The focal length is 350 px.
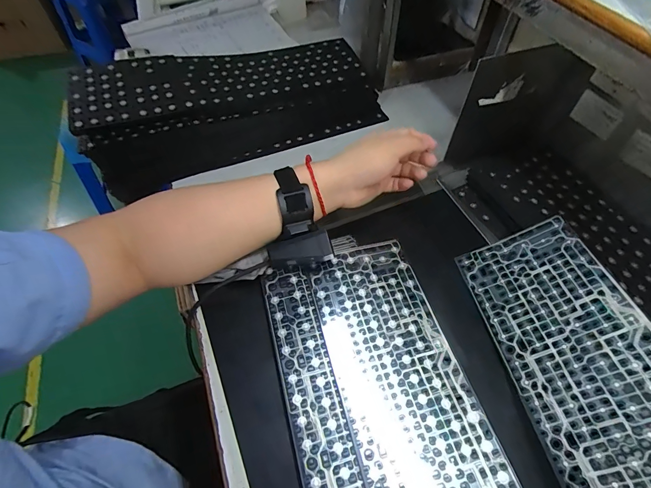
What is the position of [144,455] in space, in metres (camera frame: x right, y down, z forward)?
(-0.247, 0.289, 0.478)

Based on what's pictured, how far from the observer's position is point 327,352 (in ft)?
1.150

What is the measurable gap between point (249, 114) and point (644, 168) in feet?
1.677

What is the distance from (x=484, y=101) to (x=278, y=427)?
0.424m

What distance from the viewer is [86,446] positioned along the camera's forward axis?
0.473 metres

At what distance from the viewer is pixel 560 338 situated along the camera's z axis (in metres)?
0.329

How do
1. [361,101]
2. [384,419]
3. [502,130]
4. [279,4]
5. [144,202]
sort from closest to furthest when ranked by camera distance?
1. [384,419]
2. [144,202]
3. [502,130]
4. [361,101]
5. [279,4]

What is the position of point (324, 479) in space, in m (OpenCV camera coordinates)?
(-0.001, 0.195, 0.290)

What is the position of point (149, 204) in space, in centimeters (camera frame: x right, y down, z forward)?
(-18.6, -4.1, 36.9)

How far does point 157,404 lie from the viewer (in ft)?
1.804

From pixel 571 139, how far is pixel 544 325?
0.981ft

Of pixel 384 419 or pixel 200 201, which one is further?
pixel 200 201

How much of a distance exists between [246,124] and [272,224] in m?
0.212

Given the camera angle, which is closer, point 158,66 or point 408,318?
point 408,318

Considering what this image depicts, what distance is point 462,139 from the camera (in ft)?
1.528

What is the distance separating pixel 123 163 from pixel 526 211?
545 mm

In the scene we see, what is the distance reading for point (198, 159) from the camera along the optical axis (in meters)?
0.511

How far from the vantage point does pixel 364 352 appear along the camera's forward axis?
0.350 meters

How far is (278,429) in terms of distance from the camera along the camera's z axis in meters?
0.310

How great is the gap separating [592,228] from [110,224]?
54.2cm

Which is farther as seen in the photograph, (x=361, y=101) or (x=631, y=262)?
(x=361, y=101)

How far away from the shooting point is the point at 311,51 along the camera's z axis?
585mm

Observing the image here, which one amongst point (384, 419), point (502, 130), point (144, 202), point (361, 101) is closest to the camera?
point (384, 419)
